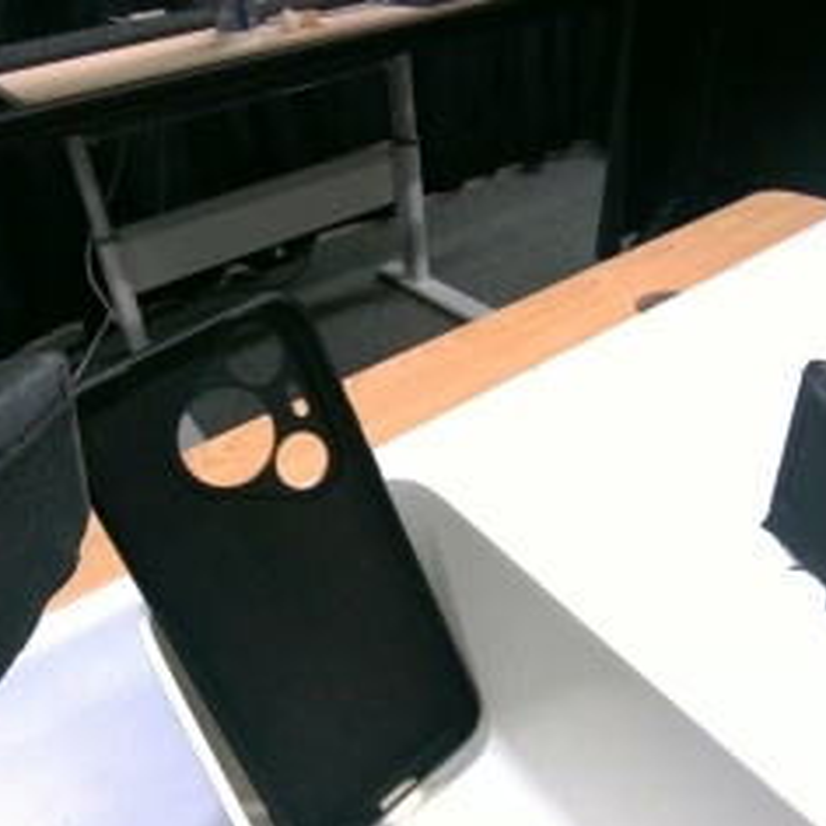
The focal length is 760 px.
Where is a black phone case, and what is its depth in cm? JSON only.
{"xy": [274, 568], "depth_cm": 22.7}
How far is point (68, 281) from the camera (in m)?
1.983
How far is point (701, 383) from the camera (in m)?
0.435
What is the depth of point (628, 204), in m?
1.553
